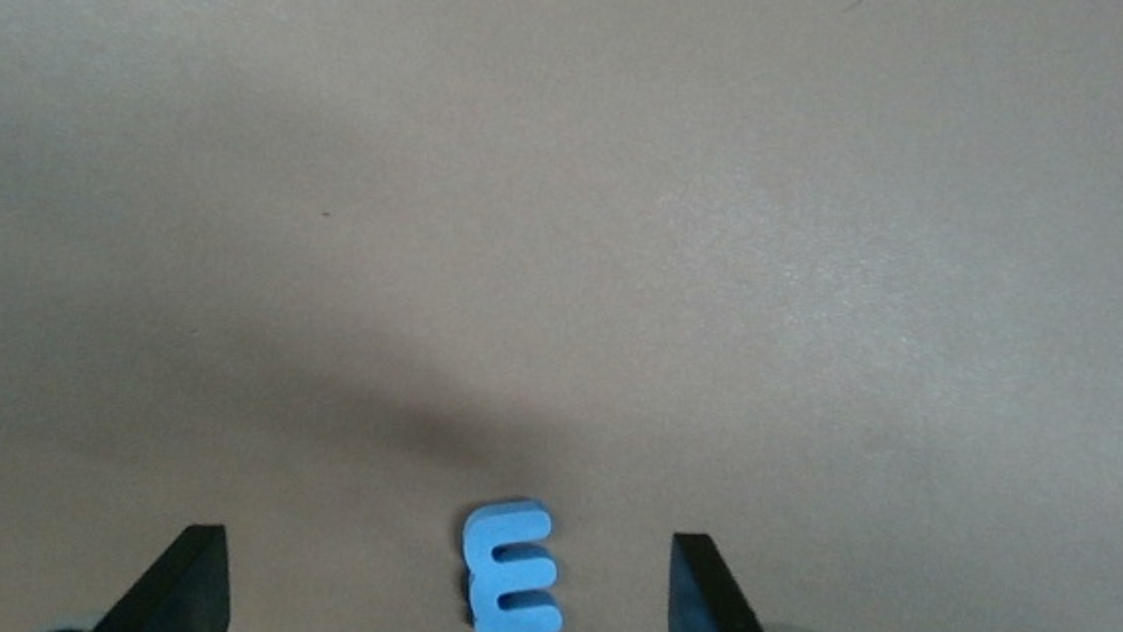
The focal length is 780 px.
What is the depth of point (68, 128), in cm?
19.7
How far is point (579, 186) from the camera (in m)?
0.205
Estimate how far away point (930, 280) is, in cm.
21.3
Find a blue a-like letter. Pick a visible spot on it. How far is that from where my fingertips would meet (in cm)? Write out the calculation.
Where the fingertips would meet: at (450, 571), depth: about 16.4 cm
Blue a-like letter: at (513, 571), depth: about 20.7 cm
Ahead = object depth - fingertip depth = 20.7 - 16.4 = 4.3 cm
Right of the fingertips: about 1.4 cm
Down from the fingertips: about 1.6 cm
Straight-line distance = sqrt(ahead^2 + right^2 + down^2) = sqrt(4.3^2 + 1.4^2 + 1.6^2) = 4.8 cm
